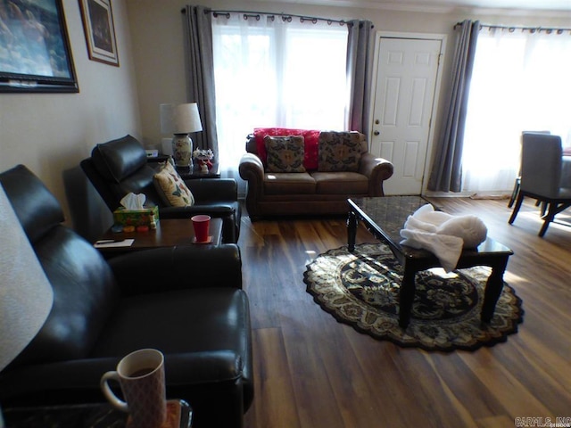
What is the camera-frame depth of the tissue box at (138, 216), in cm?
184.2
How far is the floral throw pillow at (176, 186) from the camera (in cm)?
231.6
